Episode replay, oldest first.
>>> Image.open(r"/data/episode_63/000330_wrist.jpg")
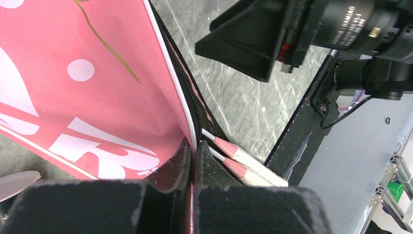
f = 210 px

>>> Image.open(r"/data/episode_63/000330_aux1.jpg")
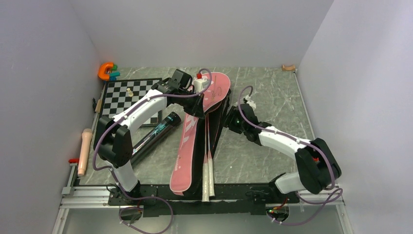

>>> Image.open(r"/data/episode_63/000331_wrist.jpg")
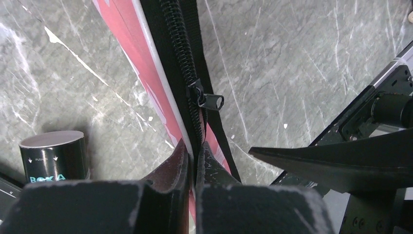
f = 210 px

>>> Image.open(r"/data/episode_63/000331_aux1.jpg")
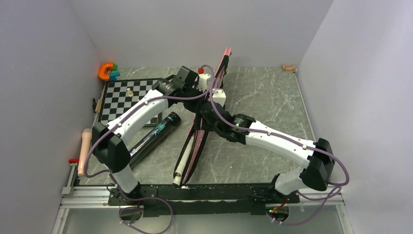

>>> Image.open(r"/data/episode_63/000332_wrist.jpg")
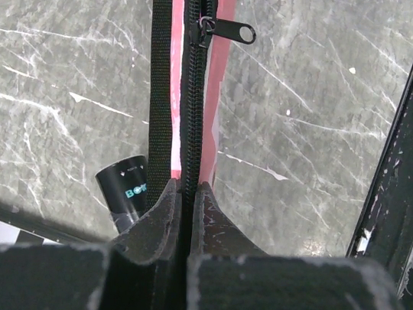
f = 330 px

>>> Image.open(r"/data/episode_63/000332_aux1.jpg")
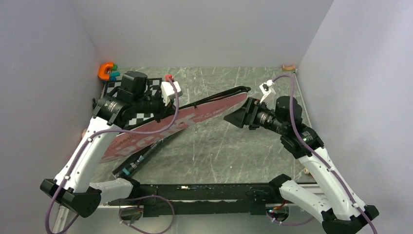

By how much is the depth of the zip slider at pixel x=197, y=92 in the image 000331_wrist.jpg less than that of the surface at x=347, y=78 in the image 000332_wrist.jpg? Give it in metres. 0.343 m
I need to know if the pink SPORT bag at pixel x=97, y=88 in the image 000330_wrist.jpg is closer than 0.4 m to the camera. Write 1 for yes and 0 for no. 1
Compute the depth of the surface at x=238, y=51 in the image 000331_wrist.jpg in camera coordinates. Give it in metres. ~0.339 m
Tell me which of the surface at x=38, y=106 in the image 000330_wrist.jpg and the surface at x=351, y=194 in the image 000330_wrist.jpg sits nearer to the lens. the surface at x=38, y=106 in the image 000330_wrist.jpg
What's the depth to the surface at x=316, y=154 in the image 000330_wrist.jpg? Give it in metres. ~0.482 m
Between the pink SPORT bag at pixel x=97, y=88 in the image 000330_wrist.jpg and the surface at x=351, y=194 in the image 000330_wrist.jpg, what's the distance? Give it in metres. ~0.703 m
